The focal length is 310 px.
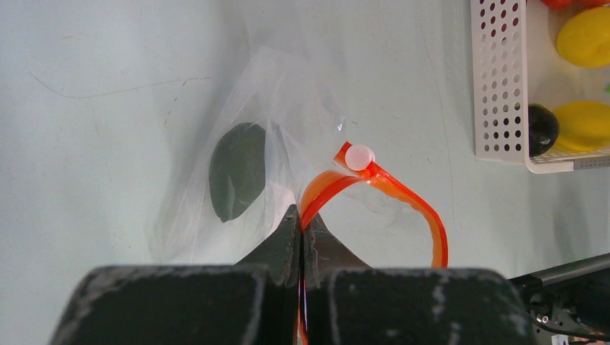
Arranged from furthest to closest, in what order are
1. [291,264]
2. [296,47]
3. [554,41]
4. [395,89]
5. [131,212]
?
1. [554,41]
2. [395,89]
3. [296,47]
4. [131,212]
5. [291,264]

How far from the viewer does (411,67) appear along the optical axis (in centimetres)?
37.8

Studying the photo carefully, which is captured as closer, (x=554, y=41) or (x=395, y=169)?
(x=395, y=169)

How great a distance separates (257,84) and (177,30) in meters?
0.098

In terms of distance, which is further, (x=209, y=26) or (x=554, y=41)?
(x=554, y=41)

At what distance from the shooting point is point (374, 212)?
38.0 cm

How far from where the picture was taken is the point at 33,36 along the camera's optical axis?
0.292 meters

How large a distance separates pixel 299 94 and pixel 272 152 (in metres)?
0.072

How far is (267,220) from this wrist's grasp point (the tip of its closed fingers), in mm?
210

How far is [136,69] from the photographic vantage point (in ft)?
1.027

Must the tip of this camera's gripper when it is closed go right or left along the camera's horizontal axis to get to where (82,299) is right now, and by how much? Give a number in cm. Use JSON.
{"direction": "left", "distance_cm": 2.2}

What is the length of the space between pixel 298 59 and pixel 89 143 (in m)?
0.235

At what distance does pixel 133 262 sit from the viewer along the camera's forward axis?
12.75 inches

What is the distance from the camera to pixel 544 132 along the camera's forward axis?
354 mm

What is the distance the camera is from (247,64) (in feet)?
1.103

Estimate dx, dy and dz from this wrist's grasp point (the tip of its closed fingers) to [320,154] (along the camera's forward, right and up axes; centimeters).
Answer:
(21.1, 1.7, 4.0)

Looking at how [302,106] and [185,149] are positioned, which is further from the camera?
[302,106]

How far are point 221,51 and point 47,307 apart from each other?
12.48 inches

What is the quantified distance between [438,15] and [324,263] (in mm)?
405

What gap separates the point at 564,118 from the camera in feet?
1.267

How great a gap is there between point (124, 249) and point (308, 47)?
0.968 ft

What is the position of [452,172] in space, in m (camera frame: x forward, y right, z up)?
(0.400, 0.189, 0.001)

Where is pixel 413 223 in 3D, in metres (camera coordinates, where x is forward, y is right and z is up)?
(0.393, 0.136, -0.064)

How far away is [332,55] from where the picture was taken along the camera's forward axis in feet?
1.168

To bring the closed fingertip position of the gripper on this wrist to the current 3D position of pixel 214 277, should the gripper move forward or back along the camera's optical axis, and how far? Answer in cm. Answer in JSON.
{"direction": "back", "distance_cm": 11.6}

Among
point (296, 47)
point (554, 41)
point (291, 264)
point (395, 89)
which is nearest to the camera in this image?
point (291, 264)

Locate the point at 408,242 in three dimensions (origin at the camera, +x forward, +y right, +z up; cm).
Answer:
(39.3, 12.9, -8.9)
